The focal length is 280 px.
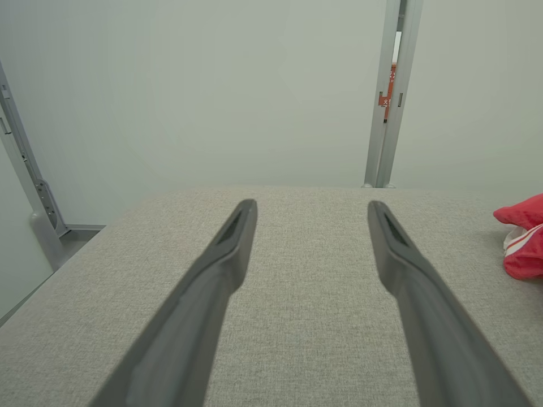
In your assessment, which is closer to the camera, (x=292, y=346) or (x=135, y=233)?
(x=292, y=346)

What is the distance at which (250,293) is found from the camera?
0.898 feet

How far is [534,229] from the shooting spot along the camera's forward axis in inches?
9.95

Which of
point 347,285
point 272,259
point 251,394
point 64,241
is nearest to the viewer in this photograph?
point 251,394

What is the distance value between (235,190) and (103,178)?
1.876ft

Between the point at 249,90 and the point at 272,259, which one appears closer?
the point at 272,259

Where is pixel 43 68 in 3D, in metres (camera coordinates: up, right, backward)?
(0.339, -0.571, -0.718)

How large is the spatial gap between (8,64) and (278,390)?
97.7 centimetres

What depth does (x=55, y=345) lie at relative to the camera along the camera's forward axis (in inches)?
9.80

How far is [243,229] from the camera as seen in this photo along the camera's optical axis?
0.09m

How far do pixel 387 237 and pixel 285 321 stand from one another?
0.617 ft

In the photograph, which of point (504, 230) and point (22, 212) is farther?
point (22, 212)

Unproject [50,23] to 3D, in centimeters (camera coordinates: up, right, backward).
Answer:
(42.6, -52.4, -66.5)

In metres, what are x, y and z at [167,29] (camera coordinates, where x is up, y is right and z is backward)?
(0.407, -0.241, -0.648)

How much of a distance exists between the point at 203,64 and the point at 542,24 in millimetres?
816

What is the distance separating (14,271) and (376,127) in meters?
0.91

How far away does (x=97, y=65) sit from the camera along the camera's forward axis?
2.305ft

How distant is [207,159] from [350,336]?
663 millimetres

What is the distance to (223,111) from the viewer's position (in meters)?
0.73

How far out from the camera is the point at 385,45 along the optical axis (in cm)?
61.3

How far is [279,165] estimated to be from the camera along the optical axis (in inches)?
30.87

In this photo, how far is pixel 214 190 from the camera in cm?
49.1

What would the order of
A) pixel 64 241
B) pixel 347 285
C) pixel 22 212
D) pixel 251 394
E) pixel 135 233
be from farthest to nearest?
pixel 64 241
pixel 22 212
pixel 135 233
pixel 347 285
pixel 251 394
